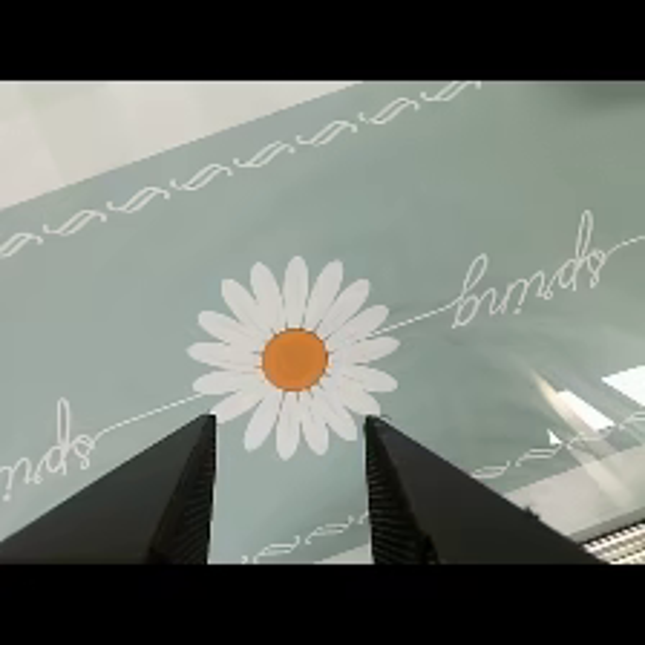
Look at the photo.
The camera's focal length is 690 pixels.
Depth reading at pixel 131,113? 13.7 inches
how far away is pixel 272,447 from the camera in this shot 16.0 inches
quick q: pixel 228,395 farther from cam than pixel 56,107? yes
Guess how far pixel 470,249 is from the lens. 15.3 inches
